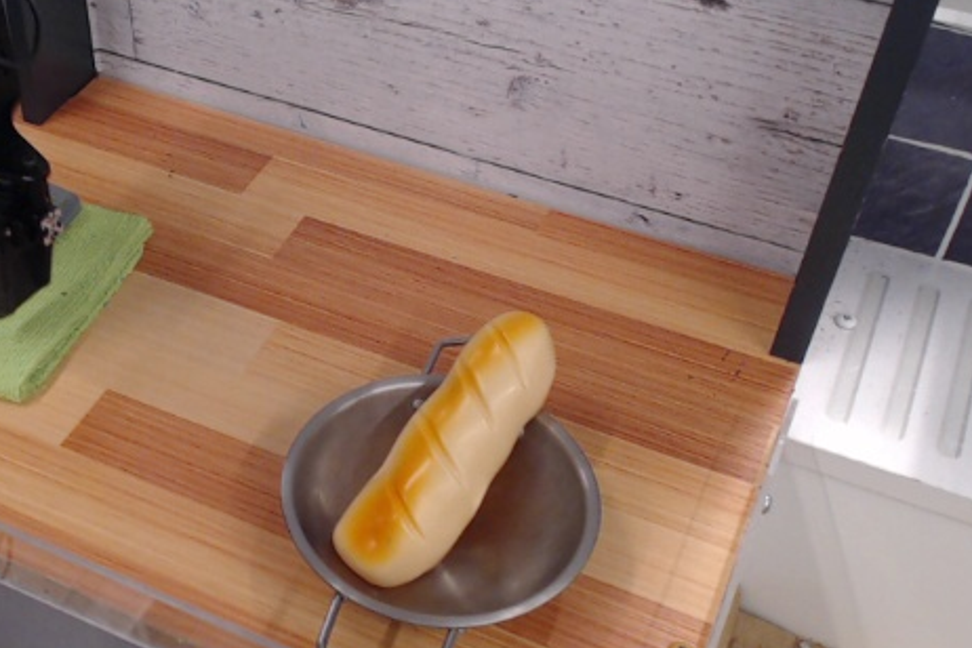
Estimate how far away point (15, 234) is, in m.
0.433
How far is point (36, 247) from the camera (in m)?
0.460
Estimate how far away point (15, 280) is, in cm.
44.5
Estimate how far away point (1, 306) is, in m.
0.454
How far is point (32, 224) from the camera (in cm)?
42.8
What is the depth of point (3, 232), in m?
0.427
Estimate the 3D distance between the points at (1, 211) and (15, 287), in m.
0.033
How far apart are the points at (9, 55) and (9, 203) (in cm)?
5.3
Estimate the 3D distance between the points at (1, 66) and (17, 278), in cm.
7.4
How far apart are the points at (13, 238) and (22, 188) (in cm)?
1.8
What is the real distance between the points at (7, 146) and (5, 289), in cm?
5.1
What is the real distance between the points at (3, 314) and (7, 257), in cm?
3.1
